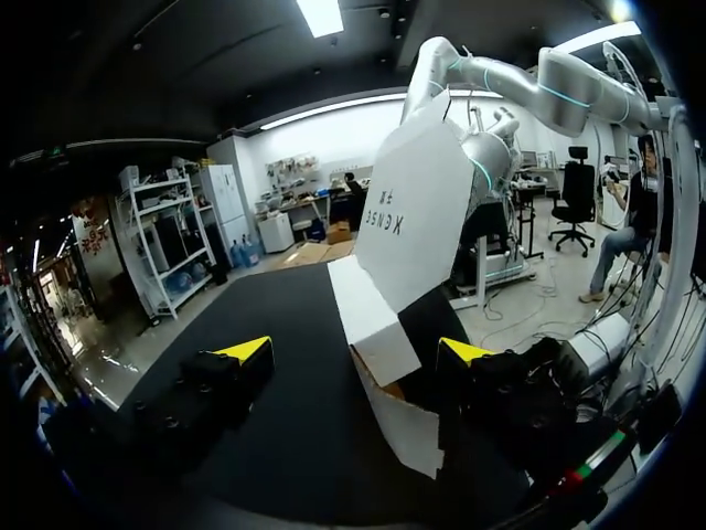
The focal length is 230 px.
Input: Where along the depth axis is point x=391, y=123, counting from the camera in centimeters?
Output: ~428 cm
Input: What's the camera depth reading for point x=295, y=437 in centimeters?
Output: ~22 cm
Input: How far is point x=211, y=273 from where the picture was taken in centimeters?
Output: ~320 cm
